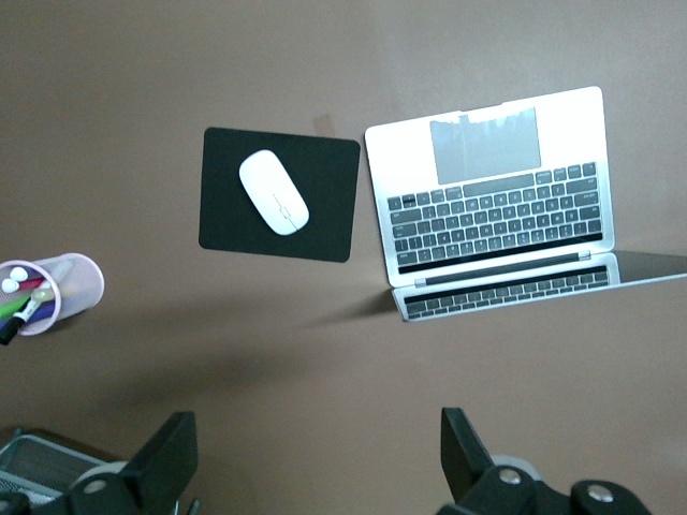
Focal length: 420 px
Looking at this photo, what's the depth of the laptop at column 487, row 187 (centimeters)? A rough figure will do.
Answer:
Approx. 54 cm
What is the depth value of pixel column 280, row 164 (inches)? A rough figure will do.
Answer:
Approx. 21 in
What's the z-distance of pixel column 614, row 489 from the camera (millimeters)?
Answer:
Approx. 94 mm
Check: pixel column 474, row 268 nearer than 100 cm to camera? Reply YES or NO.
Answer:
YES
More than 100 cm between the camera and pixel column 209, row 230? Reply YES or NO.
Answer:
NO
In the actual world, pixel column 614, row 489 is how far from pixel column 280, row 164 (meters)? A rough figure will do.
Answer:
Approx. 0.50 m
